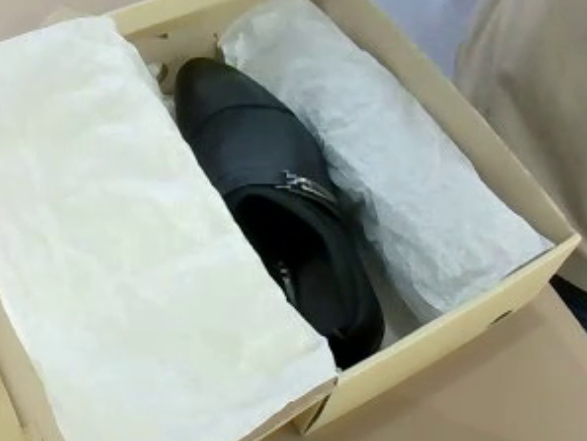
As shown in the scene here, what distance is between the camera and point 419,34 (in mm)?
1824

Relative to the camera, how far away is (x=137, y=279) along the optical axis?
1.275 ft

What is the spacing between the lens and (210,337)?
382 mm

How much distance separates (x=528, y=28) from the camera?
0.53m

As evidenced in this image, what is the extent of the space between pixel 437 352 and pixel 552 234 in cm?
10.8

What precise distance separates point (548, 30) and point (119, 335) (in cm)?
37.9

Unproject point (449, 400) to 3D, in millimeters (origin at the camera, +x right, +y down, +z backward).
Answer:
(110, 121, -480)

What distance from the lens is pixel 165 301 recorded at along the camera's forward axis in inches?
15.24

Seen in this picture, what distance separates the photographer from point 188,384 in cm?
36.3

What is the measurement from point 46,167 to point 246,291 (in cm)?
14.0

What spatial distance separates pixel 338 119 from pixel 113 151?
0.18 m

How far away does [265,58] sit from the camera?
0.56 m

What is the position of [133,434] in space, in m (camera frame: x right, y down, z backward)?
(-0.077, 0.107, -0.342)

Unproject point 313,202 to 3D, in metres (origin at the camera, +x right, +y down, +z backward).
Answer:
(0.013, -0.012, -0.468)

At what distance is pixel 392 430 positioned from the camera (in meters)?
0.47

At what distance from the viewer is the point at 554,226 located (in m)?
0.45

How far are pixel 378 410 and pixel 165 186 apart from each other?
8.22 inches

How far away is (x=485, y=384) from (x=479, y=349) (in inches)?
1.05
